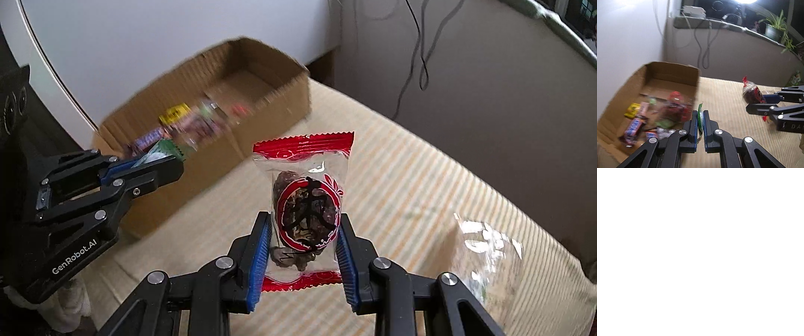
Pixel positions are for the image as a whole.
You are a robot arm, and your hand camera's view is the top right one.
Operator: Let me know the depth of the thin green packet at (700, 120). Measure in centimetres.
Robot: Roughly 10.2 centimetres from the viewpoint.
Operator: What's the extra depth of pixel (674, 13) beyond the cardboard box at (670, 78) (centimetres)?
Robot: Roughly 18.8 centimetres.
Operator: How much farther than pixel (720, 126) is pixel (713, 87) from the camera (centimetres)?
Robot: 9.8 centimetres, approximately.
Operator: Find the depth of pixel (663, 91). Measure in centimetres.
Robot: The camera is 25.3 centimetres from pixel (663, 91).
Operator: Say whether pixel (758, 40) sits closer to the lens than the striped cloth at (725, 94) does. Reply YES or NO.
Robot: NO.
